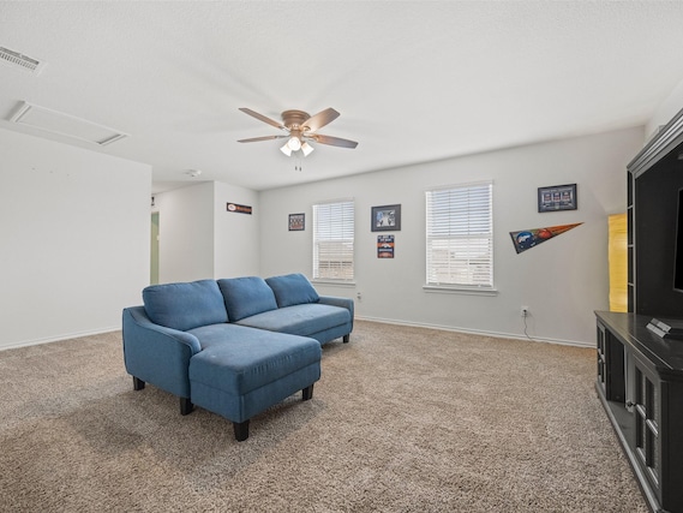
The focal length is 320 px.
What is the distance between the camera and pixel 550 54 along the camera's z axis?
2258mm

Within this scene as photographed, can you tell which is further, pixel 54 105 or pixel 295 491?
pixel 54 105

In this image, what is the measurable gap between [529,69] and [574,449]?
264 cm

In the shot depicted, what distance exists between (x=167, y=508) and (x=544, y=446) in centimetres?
197

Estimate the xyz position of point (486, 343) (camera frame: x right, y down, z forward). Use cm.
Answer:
(183, 108, 395)

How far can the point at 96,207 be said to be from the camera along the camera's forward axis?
4.54 meters

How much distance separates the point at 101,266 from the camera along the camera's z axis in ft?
15.0

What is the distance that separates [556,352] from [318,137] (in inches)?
138

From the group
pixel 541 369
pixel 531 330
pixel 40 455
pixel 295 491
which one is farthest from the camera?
pixel 531 330

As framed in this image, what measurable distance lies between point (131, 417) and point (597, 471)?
2785 millimetres

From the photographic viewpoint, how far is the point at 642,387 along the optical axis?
5.23ft

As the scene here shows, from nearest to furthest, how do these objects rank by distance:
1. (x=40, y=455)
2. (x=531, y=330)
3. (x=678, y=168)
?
(x=40, y=455)
(x=678, y=168)
(x=531, y=330)

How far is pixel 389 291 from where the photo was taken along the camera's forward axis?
524 cm

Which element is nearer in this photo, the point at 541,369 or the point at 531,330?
the point at 541,369

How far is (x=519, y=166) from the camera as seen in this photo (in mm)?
4159

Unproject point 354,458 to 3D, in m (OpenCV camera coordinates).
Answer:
(0.07, 1.09, 1.72)

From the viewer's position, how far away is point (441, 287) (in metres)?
4.72

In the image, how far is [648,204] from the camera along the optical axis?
7.36ft

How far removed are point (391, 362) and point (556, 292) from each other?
235cm

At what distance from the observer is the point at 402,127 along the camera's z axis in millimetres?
3586

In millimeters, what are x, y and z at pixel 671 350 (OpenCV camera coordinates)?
(1529, 433, 1444)

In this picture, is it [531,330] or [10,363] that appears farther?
[531,330]

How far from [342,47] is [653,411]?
269cm
